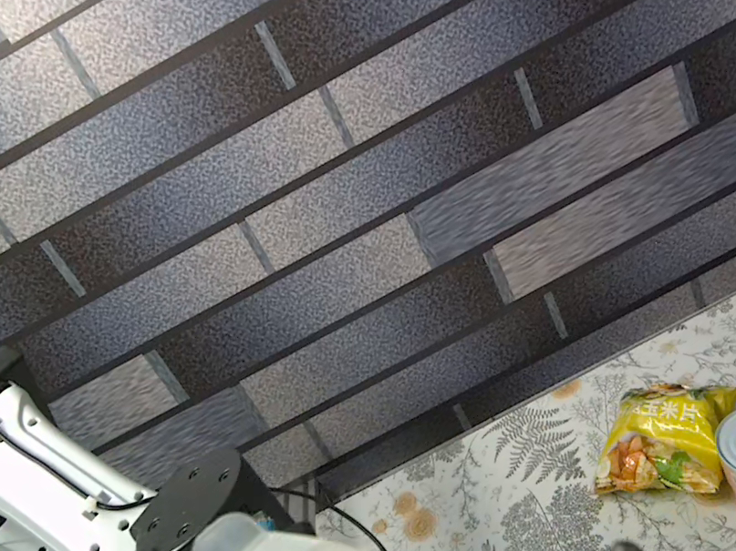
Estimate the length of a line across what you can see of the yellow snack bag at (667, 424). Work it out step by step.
Real span ≈ 9.6 cm
Edge pixels: (664, 488), (670, 385)
Apparent span = sqrt((670 - 664)^2 + (488 - 385)^2) = 103 px
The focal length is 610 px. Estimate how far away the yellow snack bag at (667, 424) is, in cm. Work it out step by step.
Depth = focal length * real span / apparent span = 610 * 9.6 / 103 = 56.9 cm
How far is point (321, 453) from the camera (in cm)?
82.6
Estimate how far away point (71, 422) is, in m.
0.765
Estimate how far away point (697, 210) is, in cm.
77.8
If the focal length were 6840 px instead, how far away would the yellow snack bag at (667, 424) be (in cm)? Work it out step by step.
Depth = focal length * real span / apparent span = 6840 * 9.6 / 103 = 637.5 cm
